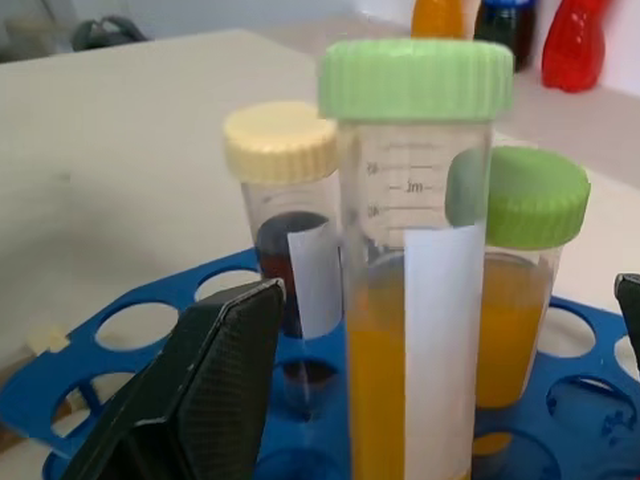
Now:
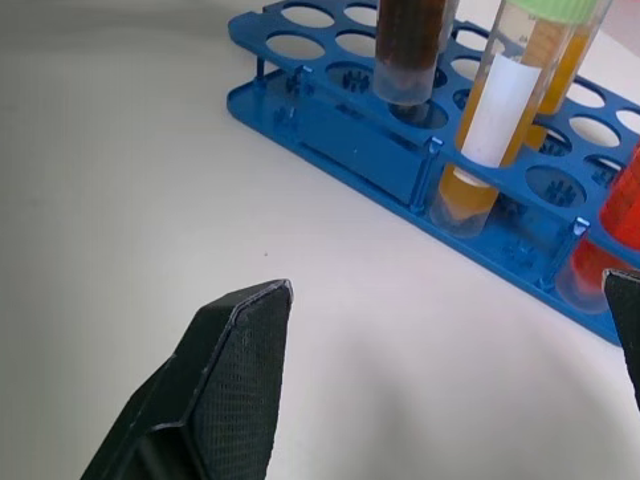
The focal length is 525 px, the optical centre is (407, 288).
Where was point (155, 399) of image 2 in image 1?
on the gripper
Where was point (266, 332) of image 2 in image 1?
on the gripper
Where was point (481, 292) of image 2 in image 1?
out of view
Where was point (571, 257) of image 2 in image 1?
out of view
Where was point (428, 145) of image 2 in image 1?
out of view
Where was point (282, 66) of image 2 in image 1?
hidden
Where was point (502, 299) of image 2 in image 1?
out of view
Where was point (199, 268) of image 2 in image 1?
out of view
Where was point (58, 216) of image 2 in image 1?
out of view
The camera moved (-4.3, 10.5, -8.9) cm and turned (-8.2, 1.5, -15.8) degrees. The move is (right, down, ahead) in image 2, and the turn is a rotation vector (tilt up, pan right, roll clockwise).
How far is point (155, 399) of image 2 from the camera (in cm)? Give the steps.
In image 1: it moves with the camera, so can't triangulate
Depth by eye ≈ 6.3 cm
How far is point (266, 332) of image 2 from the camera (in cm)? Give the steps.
In image 1: it moves with the camera, so can't triangulate
Depth by eye ≈ 8.9 cm
